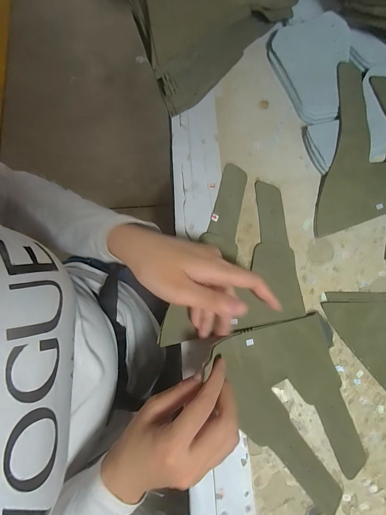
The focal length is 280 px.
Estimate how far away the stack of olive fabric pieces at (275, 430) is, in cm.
26.8
